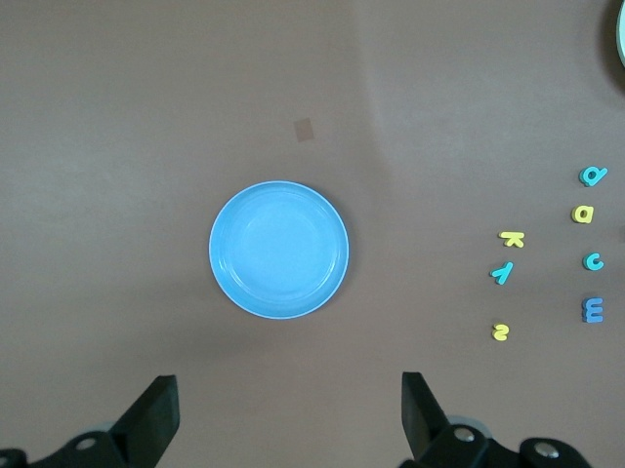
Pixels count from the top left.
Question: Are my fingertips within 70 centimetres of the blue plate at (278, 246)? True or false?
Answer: True

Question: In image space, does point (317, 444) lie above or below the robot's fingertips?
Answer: Below

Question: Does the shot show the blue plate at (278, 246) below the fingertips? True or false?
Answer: False

